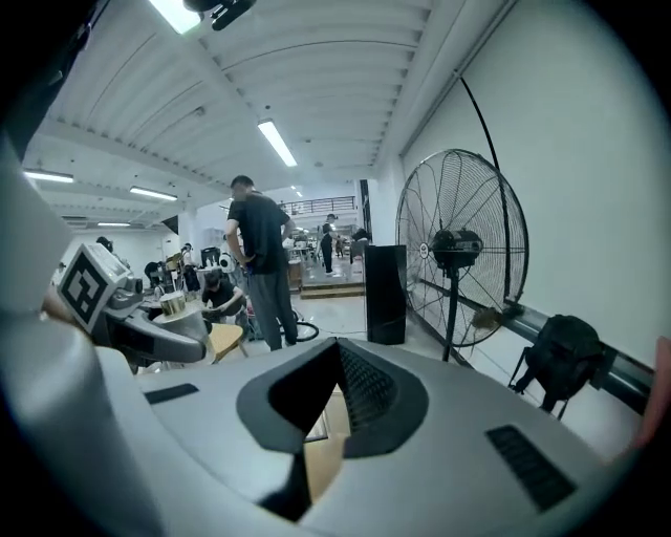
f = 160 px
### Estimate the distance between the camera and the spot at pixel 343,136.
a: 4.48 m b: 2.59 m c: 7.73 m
b

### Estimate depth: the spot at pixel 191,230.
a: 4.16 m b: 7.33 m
a

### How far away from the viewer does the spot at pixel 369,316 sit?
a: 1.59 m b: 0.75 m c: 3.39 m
a

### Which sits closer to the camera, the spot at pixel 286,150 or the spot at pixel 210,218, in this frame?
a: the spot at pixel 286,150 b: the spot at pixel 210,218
a

